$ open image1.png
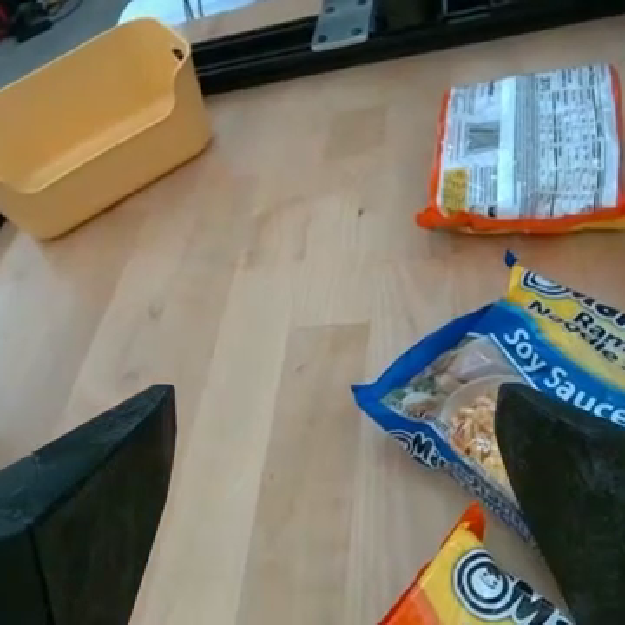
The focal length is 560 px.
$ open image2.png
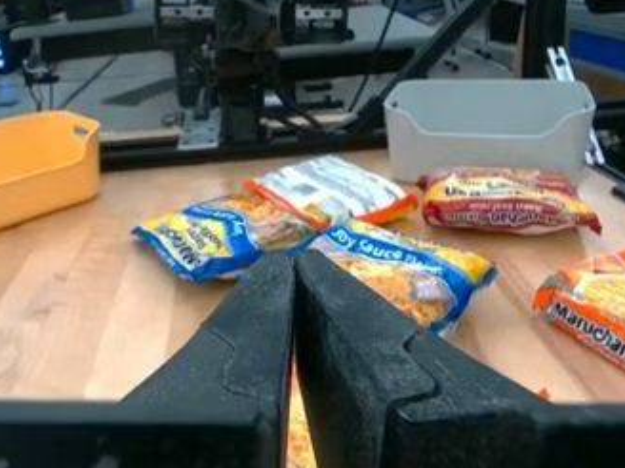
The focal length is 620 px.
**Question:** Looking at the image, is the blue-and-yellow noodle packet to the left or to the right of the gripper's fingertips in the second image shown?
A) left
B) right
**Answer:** A)

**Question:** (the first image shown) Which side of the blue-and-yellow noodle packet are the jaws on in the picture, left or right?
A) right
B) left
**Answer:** B)

